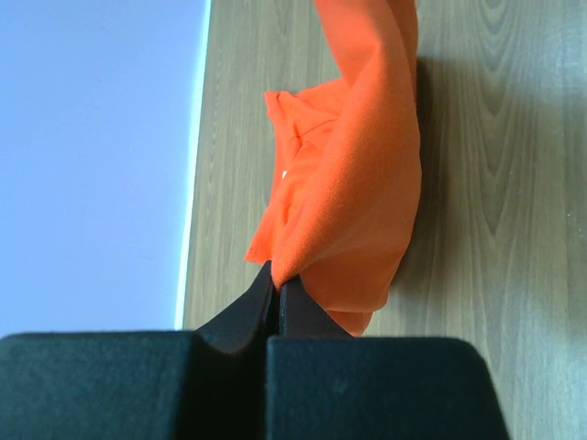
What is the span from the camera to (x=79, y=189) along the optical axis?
22.32 inches

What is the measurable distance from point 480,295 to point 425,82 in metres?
0.189

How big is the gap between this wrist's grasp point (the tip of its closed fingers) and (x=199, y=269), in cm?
49.2

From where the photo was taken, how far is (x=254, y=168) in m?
0.511

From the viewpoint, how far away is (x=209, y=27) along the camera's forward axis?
2.216 ft

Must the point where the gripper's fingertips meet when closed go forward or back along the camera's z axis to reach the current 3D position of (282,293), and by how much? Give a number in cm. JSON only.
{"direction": "back", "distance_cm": 4.2}

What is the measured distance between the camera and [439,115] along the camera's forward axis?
12.00 inches

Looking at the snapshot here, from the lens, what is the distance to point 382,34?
0.148 metres

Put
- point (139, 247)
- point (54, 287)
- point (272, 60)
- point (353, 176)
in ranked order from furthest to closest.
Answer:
point (139, 247)
point (54, 287)
point (272, 60)
point (353, 176)

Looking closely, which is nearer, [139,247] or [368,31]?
[368,31]

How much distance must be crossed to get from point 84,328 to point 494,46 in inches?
25.72

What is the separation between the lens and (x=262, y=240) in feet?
1.493

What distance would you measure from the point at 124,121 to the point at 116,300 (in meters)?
0.305

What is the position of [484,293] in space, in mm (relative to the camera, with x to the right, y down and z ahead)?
(140, 51, 264)

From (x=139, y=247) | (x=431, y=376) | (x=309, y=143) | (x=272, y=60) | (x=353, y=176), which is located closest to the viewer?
(x=431, y=376)

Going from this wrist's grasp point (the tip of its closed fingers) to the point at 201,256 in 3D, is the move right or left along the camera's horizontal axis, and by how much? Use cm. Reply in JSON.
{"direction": "left", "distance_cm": 15.4}

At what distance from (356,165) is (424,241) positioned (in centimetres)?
19.7

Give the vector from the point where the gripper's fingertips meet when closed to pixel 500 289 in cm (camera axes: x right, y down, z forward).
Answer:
(15.4, 2.8, 10.7)

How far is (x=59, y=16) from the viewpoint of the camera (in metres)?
0.547

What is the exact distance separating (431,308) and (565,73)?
7.57 inches

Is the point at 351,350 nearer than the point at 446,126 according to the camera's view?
Yes

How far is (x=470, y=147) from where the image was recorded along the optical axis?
282mm

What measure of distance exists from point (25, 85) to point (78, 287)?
311 mm

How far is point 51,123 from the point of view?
541 millimetres

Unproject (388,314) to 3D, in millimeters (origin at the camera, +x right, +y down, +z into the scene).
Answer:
(84, 82, 325)

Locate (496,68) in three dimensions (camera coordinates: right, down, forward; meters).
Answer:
(0.154, -0.120, 0.272)

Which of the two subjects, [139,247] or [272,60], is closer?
[272,60]
